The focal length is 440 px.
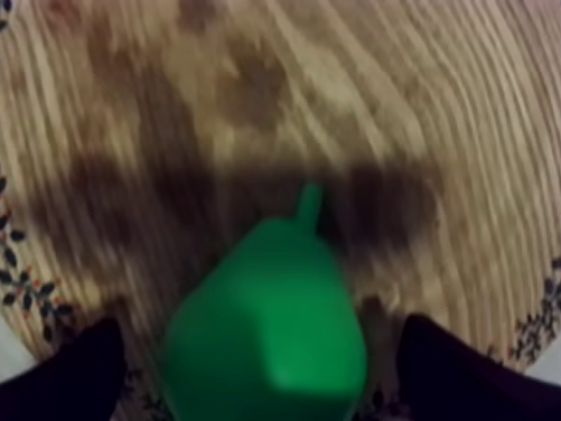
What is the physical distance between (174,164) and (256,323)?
0.077 m

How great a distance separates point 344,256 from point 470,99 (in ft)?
0.278

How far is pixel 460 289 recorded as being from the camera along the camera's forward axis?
16.9 centimetres

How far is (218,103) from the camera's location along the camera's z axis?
16.8 cm

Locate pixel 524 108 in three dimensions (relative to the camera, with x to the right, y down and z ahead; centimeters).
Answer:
(10.6, -4.4, 16.3)

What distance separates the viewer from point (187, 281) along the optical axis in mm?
174

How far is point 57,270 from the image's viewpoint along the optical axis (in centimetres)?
17.2

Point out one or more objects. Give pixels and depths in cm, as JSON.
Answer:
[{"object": "green pear", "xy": [263, 326], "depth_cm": 12.5}]

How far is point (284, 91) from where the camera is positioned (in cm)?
16.7

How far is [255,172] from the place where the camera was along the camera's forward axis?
0.170m

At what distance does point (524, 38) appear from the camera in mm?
159

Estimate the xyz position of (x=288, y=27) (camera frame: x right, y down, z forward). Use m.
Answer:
(0.004, -0.074, 0.165)

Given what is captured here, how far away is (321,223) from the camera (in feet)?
0.560

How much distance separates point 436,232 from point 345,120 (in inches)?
2.29

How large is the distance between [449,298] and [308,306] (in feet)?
0.246
